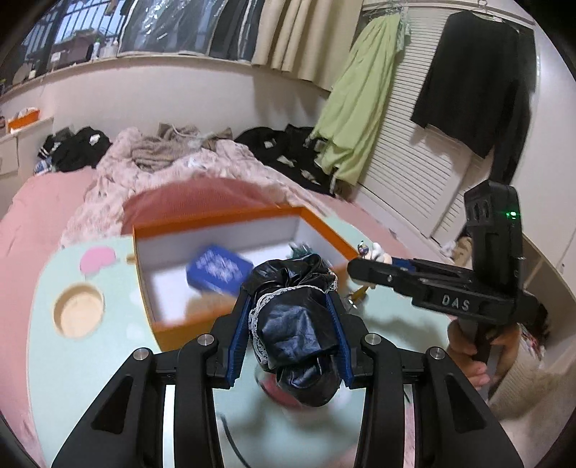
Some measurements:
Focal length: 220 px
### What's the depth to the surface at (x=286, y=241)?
35.2 cm

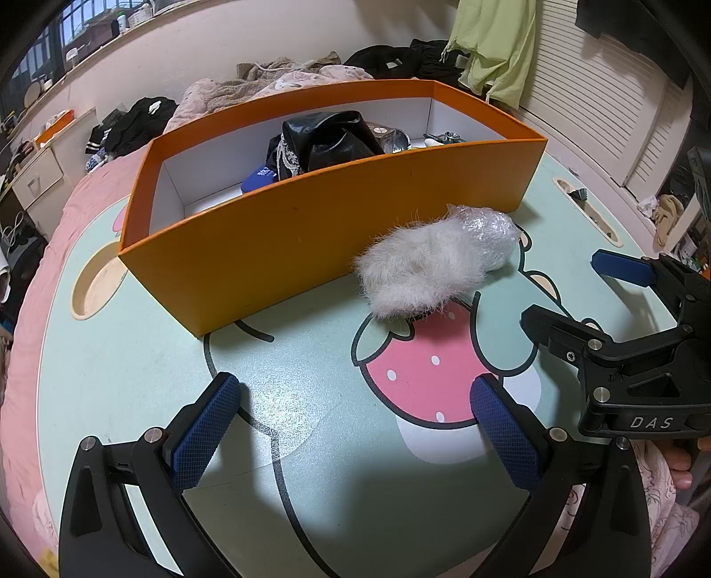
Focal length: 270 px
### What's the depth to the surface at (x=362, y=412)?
10.7 cm

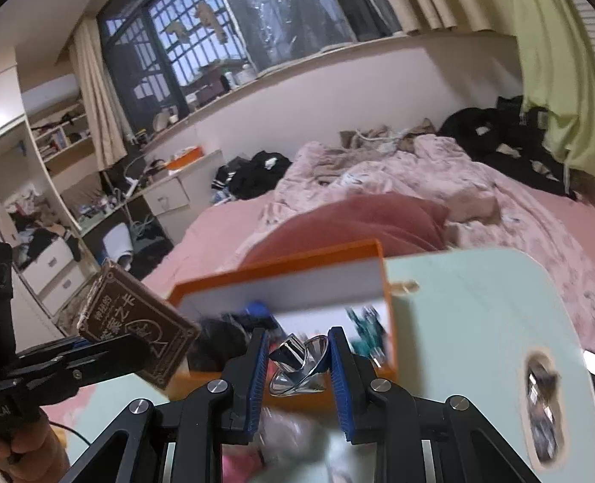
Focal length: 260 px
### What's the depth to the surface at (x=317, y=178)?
108.3 cm

